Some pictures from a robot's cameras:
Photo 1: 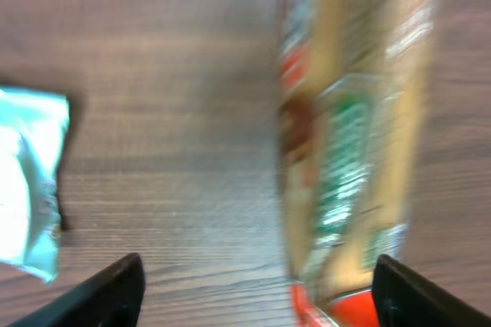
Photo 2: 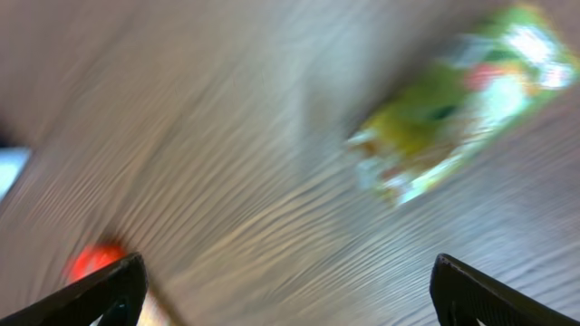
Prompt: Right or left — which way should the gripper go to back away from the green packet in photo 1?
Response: Right.

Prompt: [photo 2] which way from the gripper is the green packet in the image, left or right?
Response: Right.

